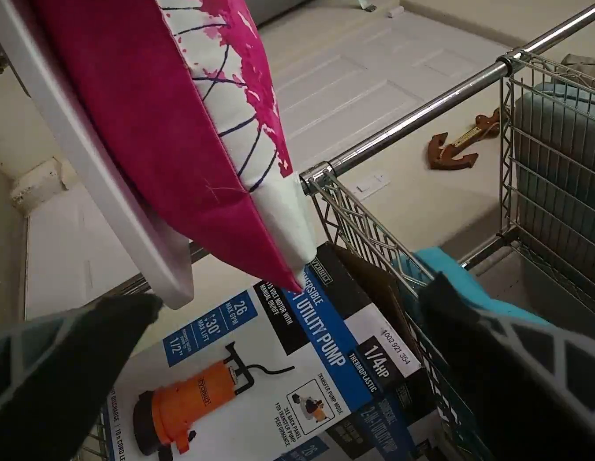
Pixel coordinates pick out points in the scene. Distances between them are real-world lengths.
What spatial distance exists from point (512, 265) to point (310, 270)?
2.018 ft

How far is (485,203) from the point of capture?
3.521ft

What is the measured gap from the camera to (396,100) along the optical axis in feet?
4.953

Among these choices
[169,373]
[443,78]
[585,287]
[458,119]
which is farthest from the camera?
[443,78]

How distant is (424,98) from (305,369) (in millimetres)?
1282

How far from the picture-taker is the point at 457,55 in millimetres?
1584

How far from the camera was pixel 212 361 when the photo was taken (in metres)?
0.479

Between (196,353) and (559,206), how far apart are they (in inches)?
25.26

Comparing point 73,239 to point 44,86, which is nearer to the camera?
point 44,86

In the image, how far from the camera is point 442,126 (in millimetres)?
1294

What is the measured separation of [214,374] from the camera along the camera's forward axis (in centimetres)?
46.8

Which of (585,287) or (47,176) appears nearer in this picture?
(585,287)

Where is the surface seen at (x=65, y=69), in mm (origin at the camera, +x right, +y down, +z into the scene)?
(-181, -123, 306)

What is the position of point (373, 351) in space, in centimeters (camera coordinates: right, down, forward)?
(7.5, 12.0, 42.8)

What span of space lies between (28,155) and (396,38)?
1719 mm

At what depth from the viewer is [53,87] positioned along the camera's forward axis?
10.87 inches

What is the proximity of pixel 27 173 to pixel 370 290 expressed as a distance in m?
1.856

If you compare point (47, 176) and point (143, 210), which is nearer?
point (143, 210)

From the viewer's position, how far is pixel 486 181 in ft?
3.638

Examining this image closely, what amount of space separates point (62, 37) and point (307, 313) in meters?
0.356

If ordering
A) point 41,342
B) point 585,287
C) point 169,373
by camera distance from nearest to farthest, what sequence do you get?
point 41,342 → point 169,373 → point 585,287

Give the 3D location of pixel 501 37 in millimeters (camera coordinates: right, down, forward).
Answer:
(796, -739, 1547)

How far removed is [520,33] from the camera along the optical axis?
1500mm
